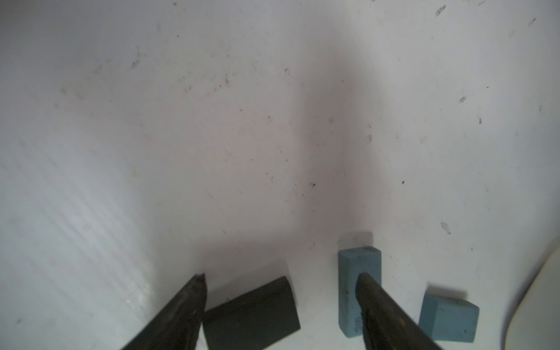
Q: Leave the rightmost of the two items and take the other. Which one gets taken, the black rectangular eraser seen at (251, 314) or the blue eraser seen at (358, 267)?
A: The black rectangular eraser
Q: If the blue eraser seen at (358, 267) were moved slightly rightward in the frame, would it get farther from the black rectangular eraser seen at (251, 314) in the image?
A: Yes
